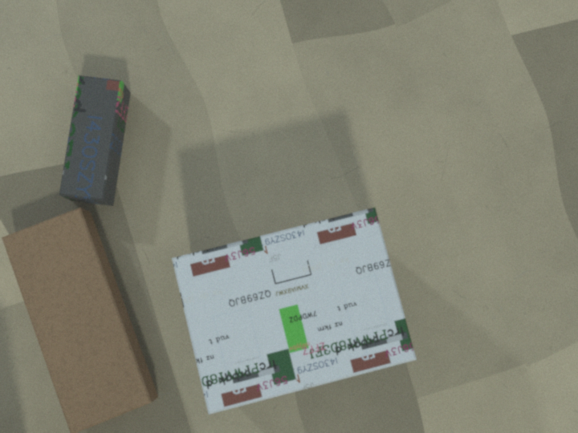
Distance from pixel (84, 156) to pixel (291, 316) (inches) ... 5 inches
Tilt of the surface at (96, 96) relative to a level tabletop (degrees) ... 0 degrees
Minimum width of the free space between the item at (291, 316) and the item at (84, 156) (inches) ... 2 inches
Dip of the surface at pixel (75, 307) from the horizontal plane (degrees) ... 0 degrees
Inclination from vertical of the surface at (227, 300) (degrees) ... 90 degrees
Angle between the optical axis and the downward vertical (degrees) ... 7 degrees
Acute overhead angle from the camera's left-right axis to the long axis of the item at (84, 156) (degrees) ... 83 degrees
